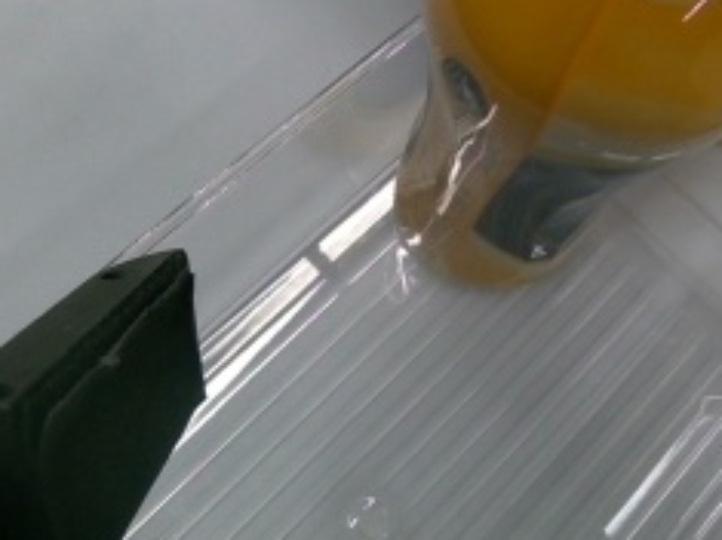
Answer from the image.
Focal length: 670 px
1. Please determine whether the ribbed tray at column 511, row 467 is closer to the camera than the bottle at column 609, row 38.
no
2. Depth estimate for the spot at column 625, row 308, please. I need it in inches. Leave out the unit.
8.3
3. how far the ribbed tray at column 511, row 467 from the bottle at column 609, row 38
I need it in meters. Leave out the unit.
0.151
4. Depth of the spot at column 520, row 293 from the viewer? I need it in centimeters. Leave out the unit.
21.1
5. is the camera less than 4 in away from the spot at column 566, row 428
no
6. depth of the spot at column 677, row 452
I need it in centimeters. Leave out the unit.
20.2
